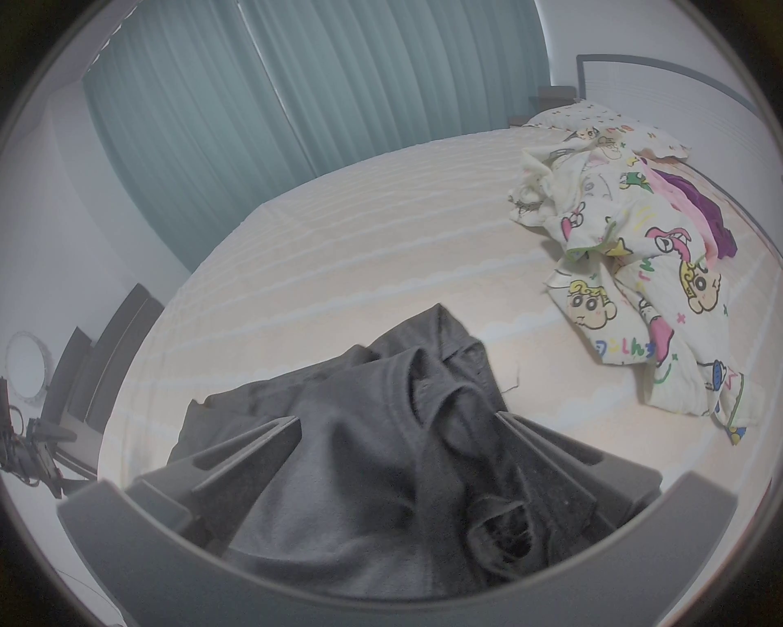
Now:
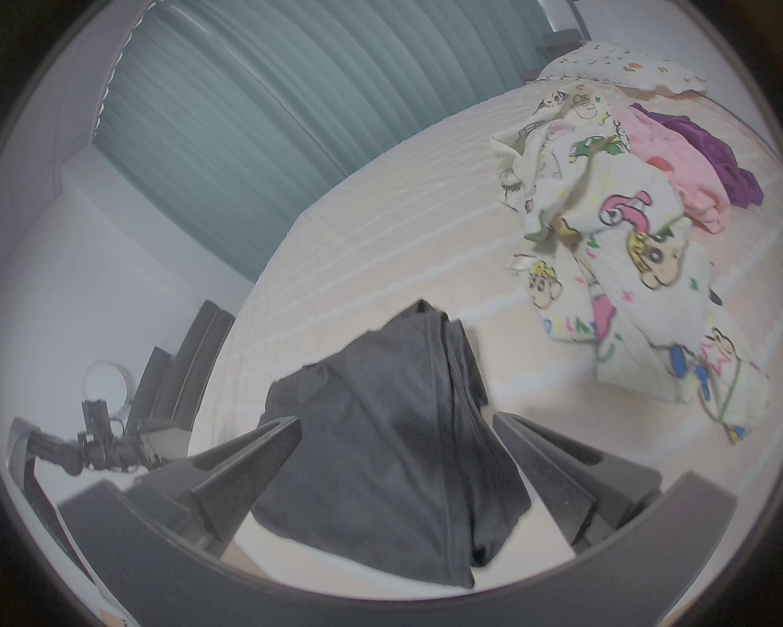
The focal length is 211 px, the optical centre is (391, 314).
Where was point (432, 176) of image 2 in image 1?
[424, 185]
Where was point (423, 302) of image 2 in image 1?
[442, 309]
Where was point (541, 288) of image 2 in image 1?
[591, 307]
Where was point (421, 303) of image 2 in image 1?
[439, 309]
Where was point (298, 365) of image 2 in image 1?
[239, 377]
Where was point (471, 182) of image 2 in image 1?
[472, 197]
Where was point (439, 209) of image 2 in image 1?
[437, 215]
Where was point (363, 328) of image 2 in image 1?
[347, 337]
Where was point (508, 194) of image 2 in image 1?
[522, 212]
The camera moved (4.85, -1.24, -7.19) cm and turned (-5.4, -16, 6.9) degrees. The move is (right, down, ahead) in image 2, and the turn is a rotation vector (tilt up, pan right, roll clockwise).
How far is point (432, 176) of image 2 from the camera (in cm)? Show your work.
In image 1: (424, 185)
Lens distortion: too large to triangulate
Depth ≈ 42.0 cm
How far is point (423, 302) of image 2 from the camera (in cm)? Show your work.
In image 1: (442, 309)
Lens distortion: small
With the camera's turn undone = (442, 309) rotated by (5.4, 16, -6.9) degrees = (509, 276)
Shift in x = 509 − 423 = 86 px
Pixels from centre = 509 − 391 = 118 px
Depth = (focal length × move right − pixels from centre × move ahead) ÷ shift = (211 × 4.85 − 118 × (-7.19)) ÷ 86 = (1023.35 − (-848.42)) ÷ 86 = 1871.77 ÷ 86 = 21.8 cm
